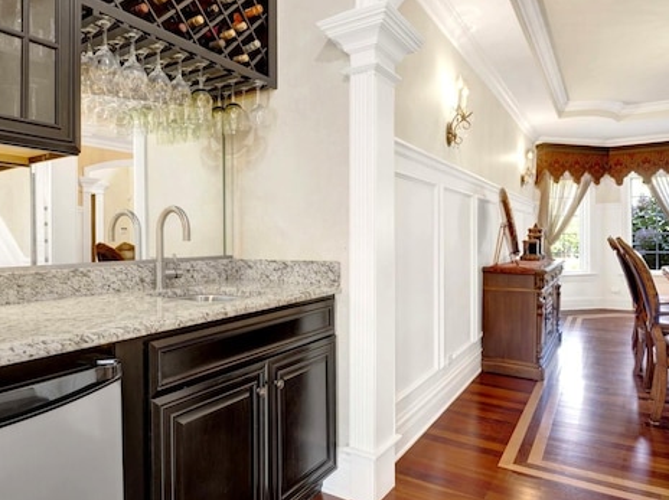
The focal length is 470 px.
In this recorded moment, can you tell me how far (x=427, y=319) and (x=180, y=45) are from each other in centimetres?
218

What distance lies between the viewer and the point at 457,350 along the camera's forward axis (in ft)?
11.8

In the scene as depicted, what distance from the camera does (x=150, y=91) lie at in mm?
2054

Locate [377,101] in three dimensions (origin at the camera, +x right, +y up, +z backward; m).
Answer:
(0.19, 0.67, -2.07)

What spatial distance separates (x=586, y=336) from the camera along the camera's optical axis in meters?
5.73

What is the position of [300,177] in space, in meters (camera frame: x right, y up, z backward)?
(-0.17, 0.36, -2.28)

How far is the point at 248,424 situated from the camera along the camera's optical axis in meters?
1.68

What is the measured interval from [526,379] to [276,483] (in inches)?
110

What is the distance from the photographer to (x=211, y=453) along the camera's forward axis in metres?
1.53

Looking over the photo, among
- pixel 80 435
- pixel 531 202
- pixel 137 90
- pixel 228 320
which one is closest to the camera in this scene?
pixel 80 435

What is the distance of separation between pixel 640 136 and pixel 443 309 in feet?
19.2

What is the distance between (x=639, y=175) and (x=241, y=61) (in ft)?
24.0

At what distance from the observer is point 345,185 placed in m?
2.14

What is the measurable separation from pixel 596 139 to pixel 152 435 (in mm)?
7889

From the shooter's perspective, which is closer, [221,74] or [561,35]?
[221,74]

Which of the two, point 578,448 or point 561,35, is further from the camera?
point 561,35

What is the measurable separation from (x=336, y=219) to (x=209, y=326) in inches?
34.3

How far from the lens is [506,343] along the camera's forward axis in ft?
13.3

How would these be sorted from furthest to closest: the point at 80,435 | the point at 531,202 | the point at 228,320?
the point at 531,202 → the point at 228,320 → the point at 80,435

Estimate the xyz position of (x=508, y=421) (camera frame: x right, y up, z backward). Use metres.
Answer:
(1.11, -1.10, -3.09)

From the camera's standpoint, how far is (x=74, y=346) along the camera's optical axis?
44.5 inches

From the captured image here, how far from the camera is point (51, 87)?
4.82ft

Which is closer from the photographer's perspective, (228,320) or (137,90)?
(228,320)
